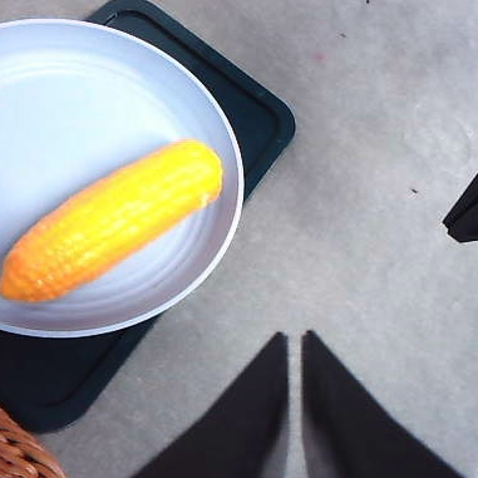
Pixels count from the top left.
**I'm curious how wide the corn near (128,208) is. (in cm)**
4.5 centimeters wide.

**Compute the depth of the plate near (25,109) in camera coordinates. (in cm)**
About 36.3 centimeters from the camera.

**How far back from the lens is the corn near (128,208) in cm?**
Close to 32.5 centimeters.

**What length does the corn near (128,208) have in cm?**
My estimate is 14.4 centimeters.

